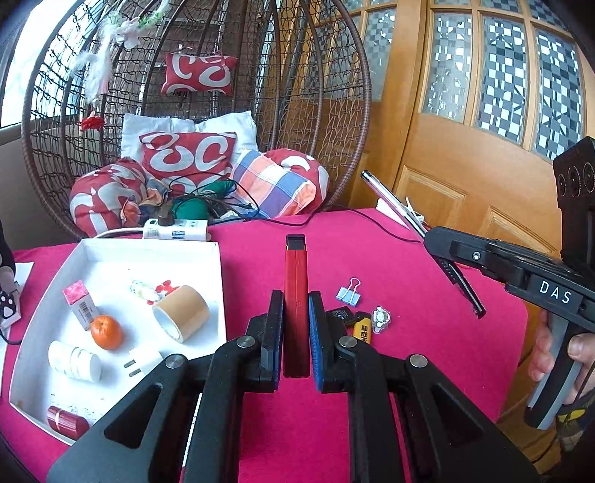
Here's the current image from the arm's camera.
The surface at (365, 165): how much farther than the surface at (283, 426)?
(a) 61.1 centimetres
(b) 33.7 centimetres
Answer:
(a) 61.1 centimetres
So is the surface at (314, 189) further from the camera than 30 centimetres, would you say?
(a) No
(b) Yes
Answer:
(b) Yes
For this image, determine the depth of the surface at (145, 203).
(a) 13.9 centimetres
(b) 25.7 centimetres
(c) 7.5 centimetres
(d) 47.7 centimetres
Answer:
(d) 47.7 centimetres
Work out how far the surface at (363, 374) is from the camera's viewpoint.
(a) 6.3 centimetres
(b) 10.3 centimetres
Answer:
(a) 6.3 centimetres
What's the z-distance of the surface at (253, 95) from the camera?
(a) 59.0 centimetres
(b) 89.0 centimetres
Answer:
(b) 89.0 centimetres
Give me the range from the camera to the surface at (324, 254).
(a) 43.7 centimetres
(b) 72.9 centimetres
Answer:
(a) 43.7 centimetres
